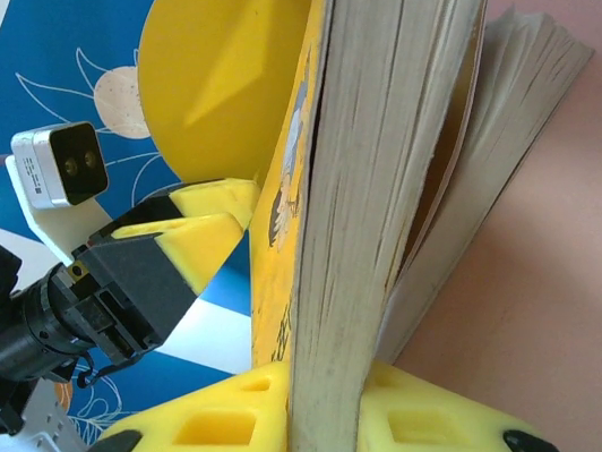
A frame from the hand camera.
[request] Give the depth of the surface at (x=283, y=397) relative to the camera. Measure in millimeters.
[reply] About 73 millimeters from the camera.
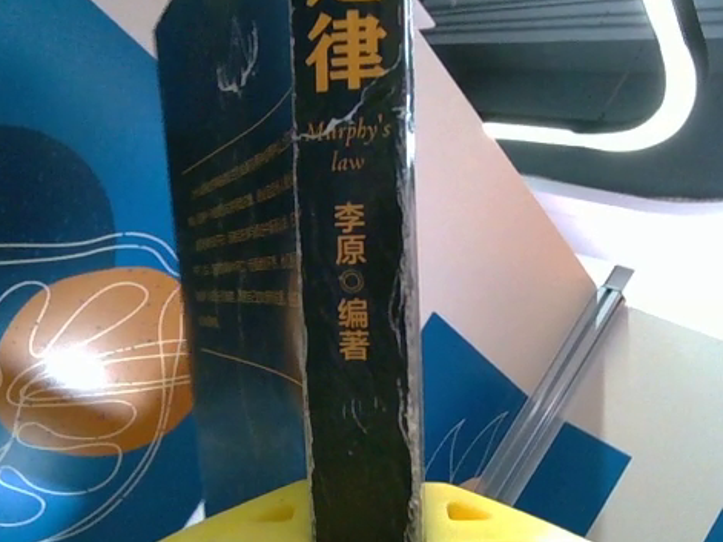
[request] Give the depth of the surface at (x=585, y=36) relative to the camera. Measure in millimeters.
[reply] About 2342 millimeters from the camera.
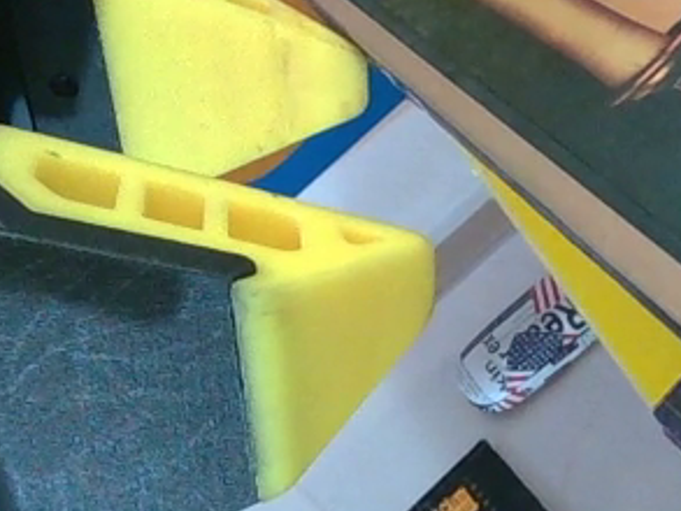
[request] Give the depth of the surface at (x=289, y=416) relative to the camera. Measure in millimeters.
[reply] About 120 millimeters from the camera.
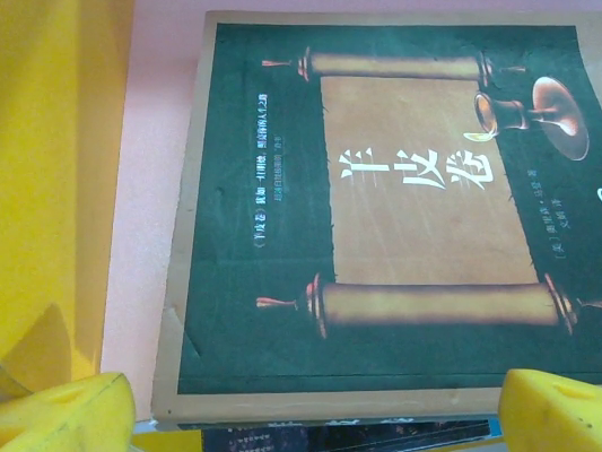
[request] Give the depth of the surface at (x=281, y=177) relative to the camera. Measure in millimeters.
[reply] About 135 millimeters from the camera.
